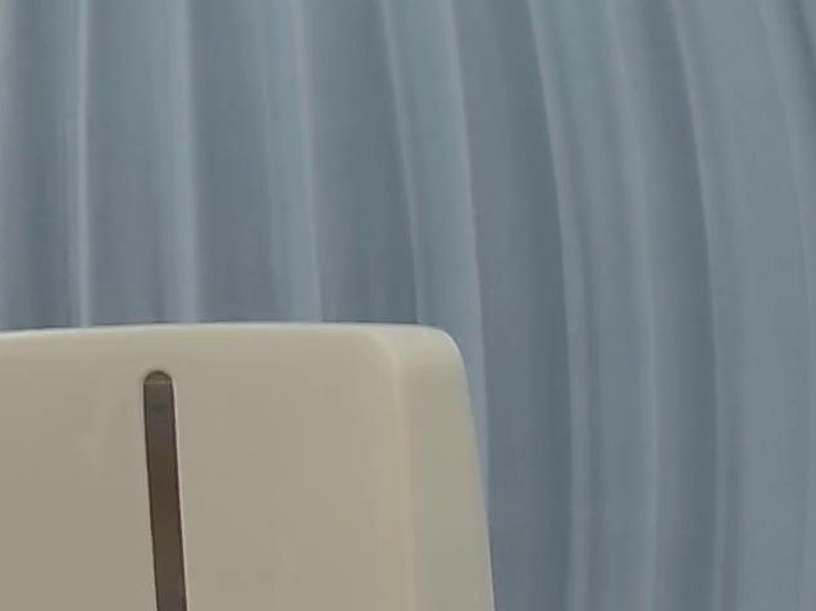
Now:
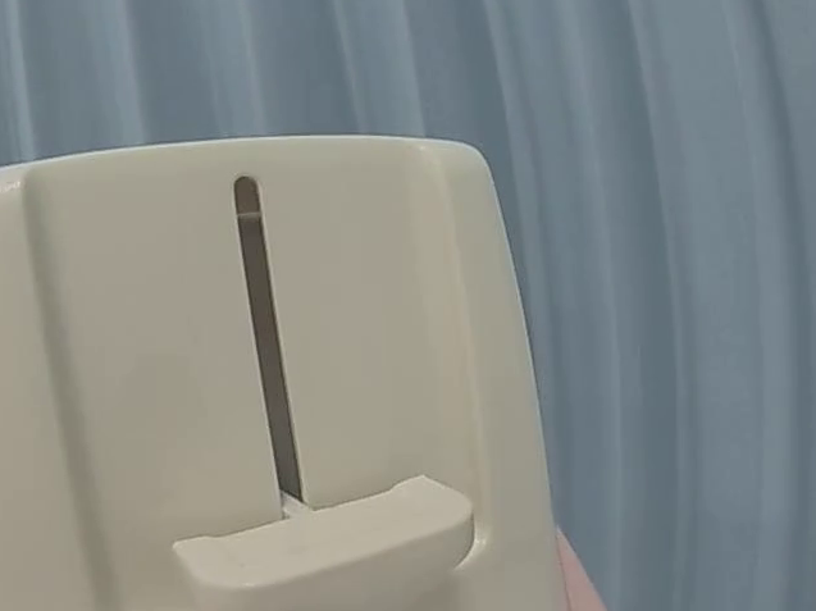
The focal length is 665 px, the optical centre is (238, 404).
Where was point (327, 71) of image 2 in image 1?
[384, 174]
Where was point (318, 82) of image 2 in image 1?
[374, 186]
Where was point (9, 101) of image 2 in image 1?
[69, 173]
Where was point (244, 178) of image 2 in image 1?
[157, 373]
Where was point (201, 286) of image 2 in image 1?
[93, 493]
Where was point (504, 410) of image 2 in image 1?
out of view
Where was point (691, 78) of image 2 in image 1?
[751, 202]
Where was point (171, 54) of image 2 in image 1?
[229, 142]
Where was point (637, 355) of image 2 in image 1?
[677, 487]
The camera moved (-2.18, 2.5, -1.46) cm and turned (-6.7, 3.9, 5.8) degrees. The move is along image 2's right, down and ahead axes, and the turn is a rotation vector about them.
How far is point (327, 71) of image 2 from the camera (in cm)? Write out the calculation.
Match in image 1: (384, 174)
Lens distortion: too large to triangulate
Depth by eye ~ 84.4 cm
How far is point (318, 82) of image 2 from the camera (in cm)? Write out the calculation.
Match in image 1: (374, 186)
Lens distortion: too large to triangulate
Depth by eye ~ 84.4 cm
